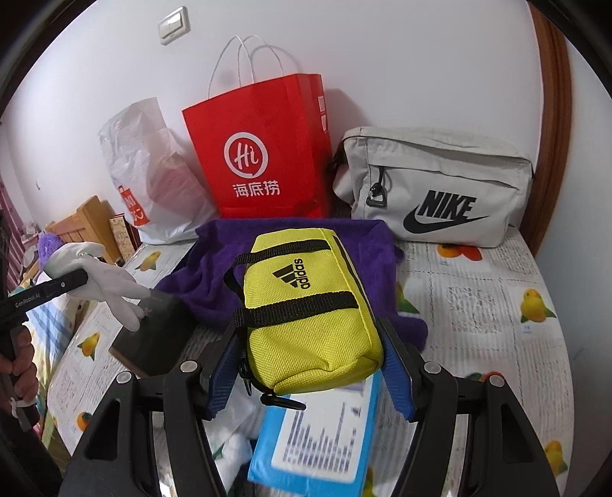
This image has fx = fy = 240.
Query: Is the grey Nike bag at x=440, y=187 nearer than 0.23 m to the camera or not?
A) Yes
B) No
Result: B) No
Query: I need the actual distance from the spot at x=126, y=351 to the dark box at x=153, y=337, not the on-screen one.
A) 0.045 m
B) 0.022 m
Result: A) 0.045 m
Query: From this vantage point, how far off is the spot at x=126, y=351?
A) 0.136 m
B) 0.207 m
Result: B) 0.207 m
